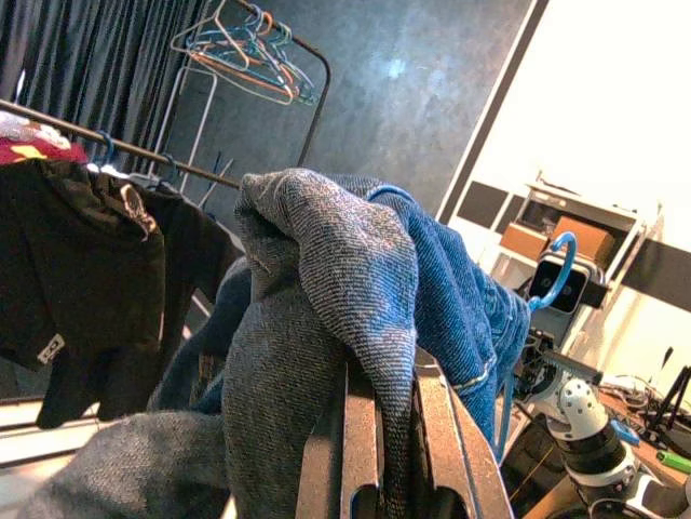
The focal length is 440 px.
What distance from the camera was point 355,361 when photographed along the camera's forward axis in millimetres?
89

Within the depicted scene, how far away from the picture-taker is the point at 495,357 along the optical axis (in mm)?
138

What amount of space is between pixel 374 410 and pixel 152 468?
0.271 ft

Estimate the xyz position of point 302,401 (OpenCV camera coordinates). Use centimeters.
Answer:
(-1.0, 3.1, 9.6)

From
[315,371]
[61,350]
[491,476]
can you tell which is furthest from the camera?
[61,350]

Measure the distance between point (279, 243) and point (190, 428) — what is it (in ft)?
0.200

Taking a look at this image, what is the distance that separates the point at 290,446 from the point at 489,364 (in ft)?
0.220

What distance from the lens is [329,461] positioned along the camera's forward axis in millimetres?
71

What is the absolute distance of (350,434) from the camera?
2.87 inches

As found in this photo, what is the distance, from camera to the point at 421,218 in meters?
0.137

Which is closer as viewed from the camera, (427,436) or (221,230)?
(427,436)

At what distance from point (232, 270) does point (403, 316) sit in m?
0.092

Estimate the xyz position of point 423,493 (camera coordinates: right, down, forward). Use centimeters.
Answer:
(1.2, 3.7, 6.9)

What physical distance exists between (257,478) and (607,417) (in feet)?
1.438

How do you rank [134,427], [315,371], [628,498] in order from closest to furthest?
[315,371]
[134,427]
[628,498]

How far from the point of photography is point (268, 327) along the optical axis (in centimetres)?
10.7

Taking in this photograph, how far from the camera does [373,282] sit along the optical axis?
0.089m

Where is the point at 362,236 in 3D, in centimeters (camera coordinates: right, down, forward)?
(0.3, -0.5, 9.5)

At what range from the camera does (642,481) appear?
0.402 metres

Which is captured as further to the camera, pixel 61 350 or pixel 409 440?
pixel 61 350

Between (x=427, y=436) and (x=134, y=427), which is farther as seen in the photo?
(x=134, y=427)

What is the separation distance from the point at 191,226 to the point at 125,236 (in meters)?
0.121

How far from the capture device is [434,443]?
0.071 m
